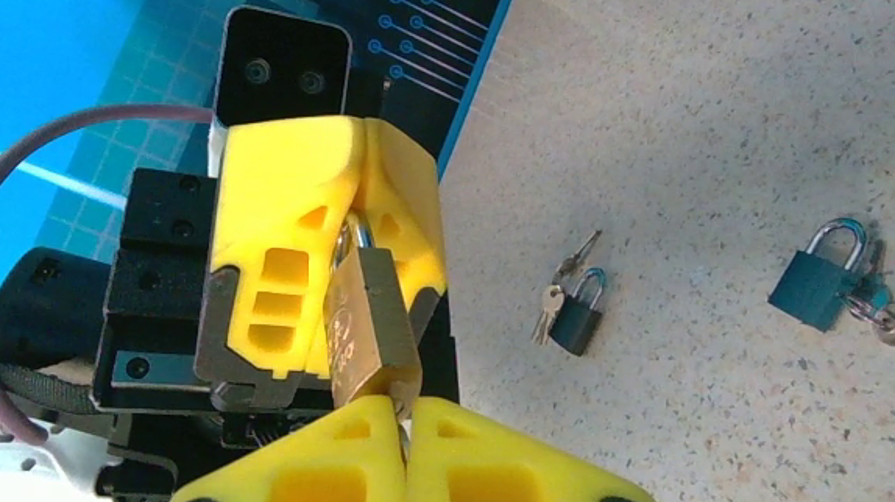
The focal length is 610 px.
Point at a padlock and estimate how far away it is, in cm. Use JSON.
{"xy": [810, 292], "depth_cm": 22.6}
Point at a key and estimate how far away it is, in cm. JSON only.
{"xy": [554, 295], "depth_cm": 40.4}
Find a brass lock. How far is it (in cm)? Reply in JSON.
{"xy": [373, 354], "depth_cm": 8.9}
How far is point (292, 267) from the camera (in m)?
0.126
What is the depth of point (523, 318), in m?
0.432
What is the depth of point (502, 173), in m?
0.574
